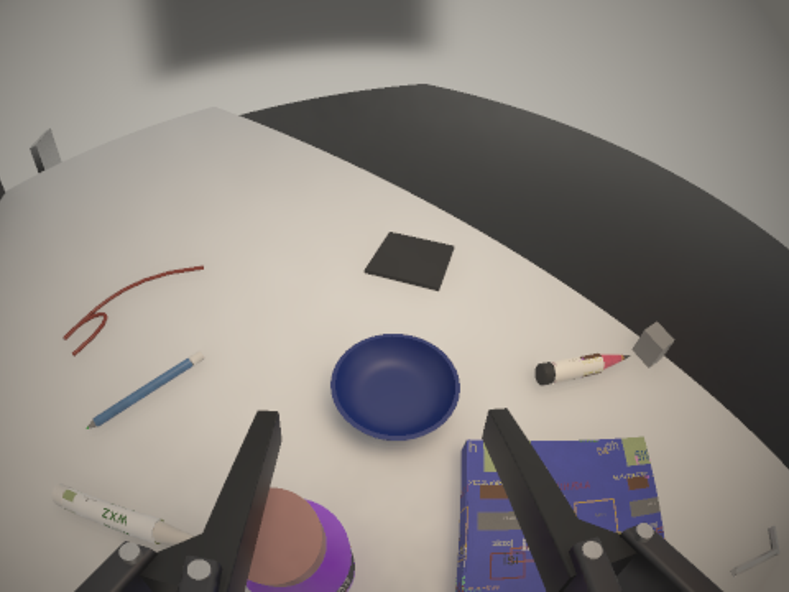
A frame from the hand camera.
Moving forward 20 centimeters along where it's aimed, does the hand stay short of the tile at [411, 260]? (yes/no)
Yes
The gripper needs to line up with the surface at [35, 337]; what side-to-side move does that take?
34.5 centimeters to the left
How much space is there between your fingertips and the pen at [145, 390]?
About 21.0 centimeters
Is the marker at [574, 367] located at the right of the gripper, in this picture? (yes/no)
Yes
